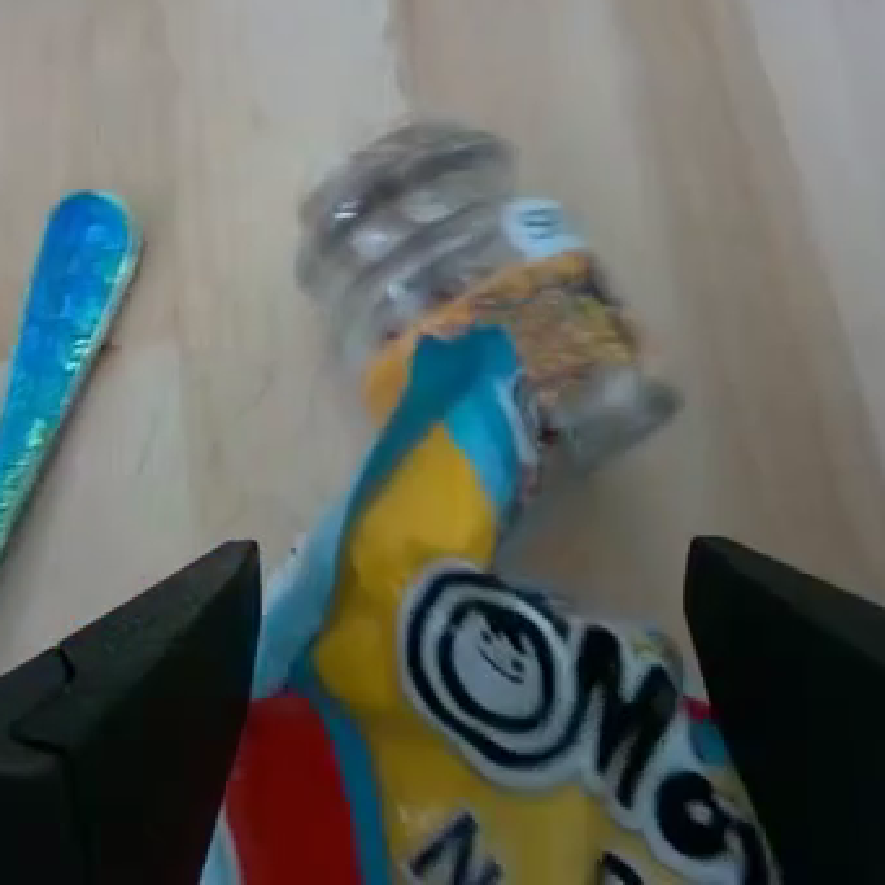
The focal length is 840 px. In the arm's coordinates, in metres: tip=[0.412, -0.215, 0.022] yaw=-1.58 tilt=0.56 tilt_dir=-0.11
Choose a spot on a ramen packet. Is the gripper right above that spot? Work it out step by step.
Ramen packet: at (468, 715)
Spot straight below the gripper: (477, 573)
Error right in the picture ≈ -0.004 m
Error up in the picture ≈ -0.015 m
Picture right, in the arm's axes = (cos(yaw), sin(yaw)) = (cos(-1.58), sin(-1.58)) = (-0.009, -1.000)
Picture up, in the arm's axes = (-sin(yaw), cos(yaw)) = (1.000, -0.009)
Move = error right · picture right + error up · picture up = -0.004 · (-0.009, -1.000) + (-0.015) · (1.000, -0.009) = (-0.015, 0.004) m
Target = tip + move = (0.412, -0.215) + (-0.015, 0.004) = (0.397, -0.211) m
Length of the move = √((-0.015)² + 0.004²) = 0.016 m
Lined up (within 0.02 m)? 0.016 < 0.02, so yes
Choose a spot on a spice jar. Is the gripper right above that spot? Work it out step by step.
Spice jar: at (486, 289)
Spot straight below the gripper: (477, 573)
Error right in the picture ≈ 0.002 m
Error up in the picture ≈ 0.037 m
Picture right, in the arm's axes = (cos(yaw), sin(yaw)) = (cos(-1.58), sin(-1.58)) = (-0.009, -1.000)
Picture up, in the arm's axes = (-sin(yaw), cos(yaw)) = (1.000, -0.009)
Move = error right · picture right + error up · picture up = 0.002 · (-0.009, -1.000) + 0.037 · (1.000, -0.009) = (0.037, -0.002) m
Target = tip + move = (0.412, -0.215) + (0.037, -0.002) = (0.449, -0.217) m
Length of the move = √(0.037² + (-0.002)²) = 0.037 m
Lined up (within 0.02 m)? 0.037 ≥ 0.02, so no
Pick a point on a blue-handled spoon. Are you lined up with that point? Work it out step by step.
Blue-handled spoon: at (42, 432)
Spot straight below the gripper: (477, 573)
Error right in the picture ≈ -0.069 m
Error up in the picture ≈ 0.025 m
Picture right, in the arm's axes = (cos(yaw), sin(yaw)) = (cos(-1.58), sin(-1.58)) = (-0.009, -1.000)
Picture up, in the arm's axes = (-sin(yaw), cos(yaw)) = (1.000, -0.009)
Move = error right · picture right + error up · picture up = -0.069 · (-0.009, -1.000) + 0.025 · (1.000, -0.009) = (0.026, 0.069) m
Target = tip + move = (0.412, -0.215) + (0.026, 0.069) = (0.438, -0.146) m
Length of the move = √(0.026² + 0.069²) = 0.074 m
Lined up (within 0.02 m)? 0.074 ≥ 0.02, so no
